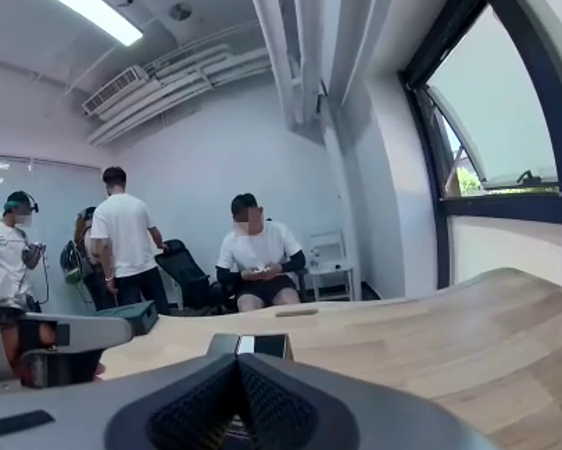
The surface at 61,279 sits 5.1ft from the camera.
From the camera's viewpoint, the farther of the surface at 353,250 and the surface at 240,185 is the surface at 240,185.
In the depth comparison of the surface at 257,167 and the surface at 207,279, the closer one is the surface at 207,279.
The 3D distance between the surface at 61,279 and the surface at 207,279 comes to 6.0ft.
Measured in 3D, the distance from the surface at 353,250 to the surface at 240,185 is 4.8ft.
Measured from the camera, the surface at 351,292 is 6.6ft away.
